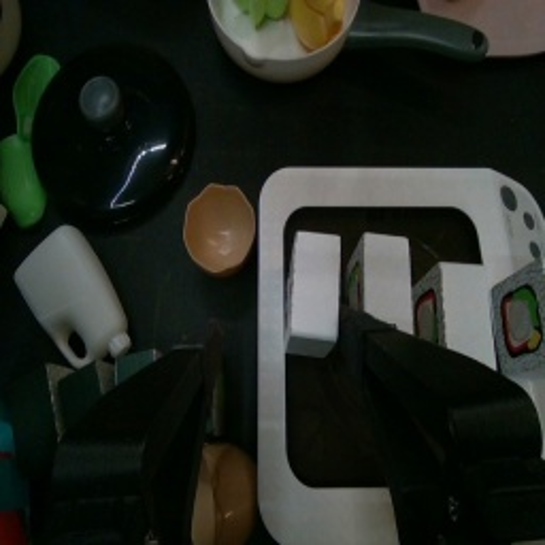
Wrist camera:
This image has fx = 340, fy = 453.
lens-to-point (265, 514) distance:
15.5 centimeters.
farther from camera (point (418, 203) vs the white tray near (284, 405)):
Point (418, 203).
